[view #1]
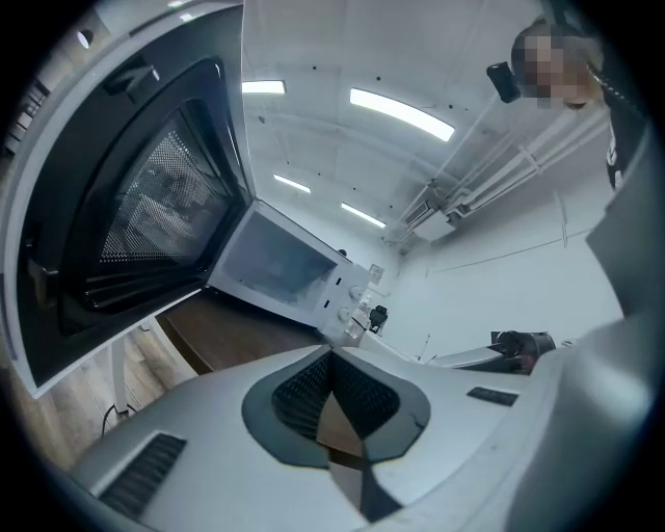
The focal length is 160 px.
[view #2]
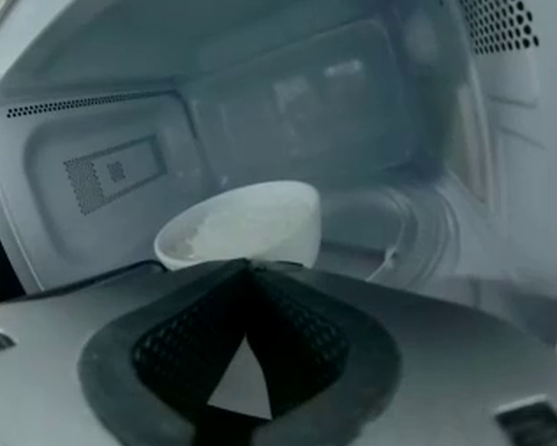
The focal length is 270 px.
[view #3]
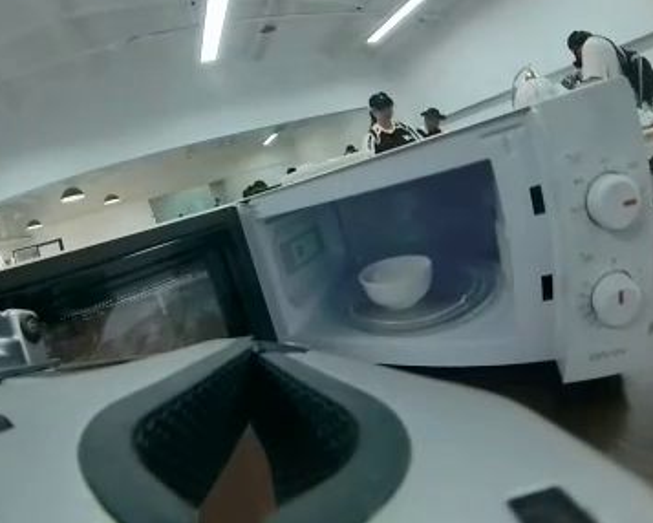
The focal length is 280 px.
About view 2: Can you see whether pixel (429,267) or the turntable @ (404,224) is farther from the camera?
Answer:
The turntable @ (404,224).
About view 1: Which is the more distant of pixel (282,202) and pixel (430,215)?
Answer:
Pixel (282,202).
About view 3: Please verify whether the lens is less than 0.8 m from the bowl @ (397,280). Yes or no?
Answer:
Yes.
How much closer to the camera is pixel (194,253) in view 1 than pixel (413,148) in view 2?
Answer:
0.07 m.
